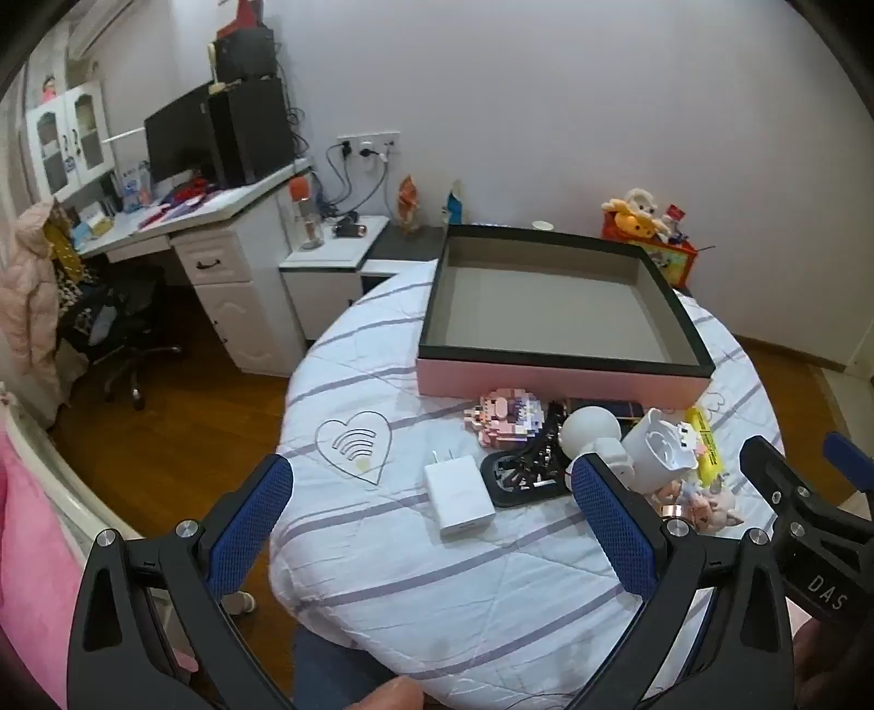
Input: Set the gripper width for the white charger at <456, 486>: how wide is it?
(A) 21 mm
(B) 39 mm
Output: B
